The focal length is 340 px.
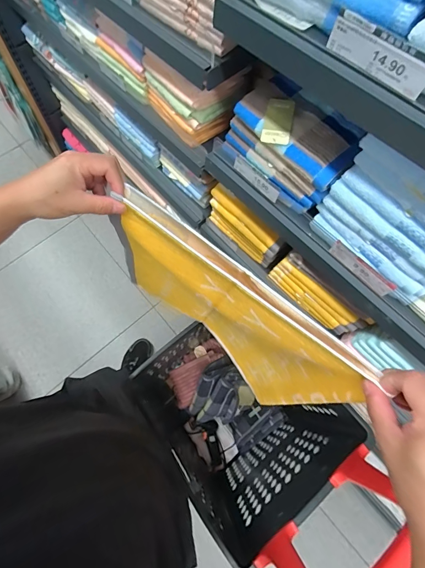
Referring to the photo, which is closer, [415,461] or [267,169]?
[415,461]

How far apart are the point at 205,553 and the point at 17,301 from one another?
1.303 meters

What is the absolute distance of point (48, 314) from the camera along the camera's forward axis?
1593 mm

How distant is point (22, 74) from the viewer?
131.5 centimetres

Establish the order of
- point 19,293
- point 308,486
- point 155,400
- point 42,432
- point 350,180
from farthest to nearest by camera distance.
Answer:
point 19,293 → point 155,400 → point 308,486 → point 350,180 → point 42,432

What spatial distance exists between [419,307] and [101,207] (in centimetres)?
46.4

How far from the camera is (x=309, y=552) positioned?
1406 mm

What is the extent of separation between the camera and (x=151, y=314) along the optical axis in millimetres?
1593

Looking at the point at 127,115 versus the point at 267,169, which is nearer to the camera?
the point at 267,169

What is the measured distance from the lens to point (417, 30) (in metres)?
0.283

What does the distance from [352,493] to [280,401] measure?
1.072m

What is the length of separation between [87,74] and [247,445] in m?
1.340

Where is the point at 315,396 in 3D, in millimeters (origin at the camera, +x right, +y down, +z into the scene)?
(129, 141, 472)

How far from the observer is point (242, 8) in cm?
35.9

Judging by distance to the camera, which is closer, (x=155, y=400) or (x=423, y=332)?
(x=423, y=332)

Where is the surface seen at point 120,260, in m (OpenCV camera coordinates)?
(-0.476, -0.126, 1.691)

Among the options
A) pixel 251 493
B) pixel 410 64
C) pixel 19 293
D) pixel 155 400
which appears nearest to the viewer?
pixel 410 64

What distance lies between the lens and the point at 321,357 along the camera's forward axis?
392 mm

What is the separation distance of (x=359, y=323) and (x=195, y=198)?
0.492 m

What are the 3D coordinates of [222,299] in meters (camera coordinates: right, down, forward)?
(0.011, 0.017, 0.447)

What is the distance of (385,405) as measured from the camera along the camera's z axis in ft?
1.106

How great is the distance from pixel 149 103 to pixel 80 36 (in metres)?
0.283

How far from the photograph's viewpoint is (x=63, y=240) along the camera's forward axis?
1.729 meters
